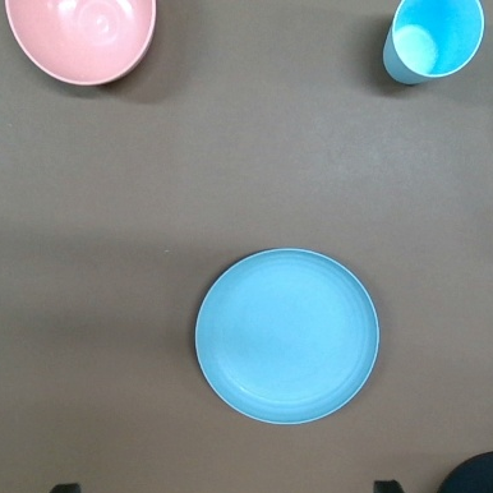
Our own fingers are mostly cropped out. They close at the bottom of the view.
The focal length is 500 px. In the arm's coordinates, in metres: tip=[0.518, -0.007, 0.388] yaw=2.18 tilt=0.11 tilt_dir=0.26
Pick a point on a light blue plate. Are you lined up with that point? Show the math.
Light blue plate: pixel (286, 322)
Spot straight below the gripper: (262, 285)
Error right in the image ≈ 0.027 m
Error up in the image ≈ -0.042 m
Image right, in the arm's axes = (cos(yaw), sin(yaw)) = (cos(2.18), sin(2.18)) = (-0.572, 0.820)
Image up, in the arm's axes = (-sin(yaw), cos(yaw)) = (-0.820, -0.572)
Move = error right · image right + error up · image up = 0.027 · (-0.572, 0.820) + (-0.042) · (-0.820, -0.572) = (0.019, 0.046) m
Goal = tip + move = (0.518, -0.007) + (0.019, 0.046) = (0.537, 0.039) m
Distance to move = √(0.019² + 0.046²) = 0.050 m
Lined up (within 0.02 m)? 0.050 ≥ 0.02, so no
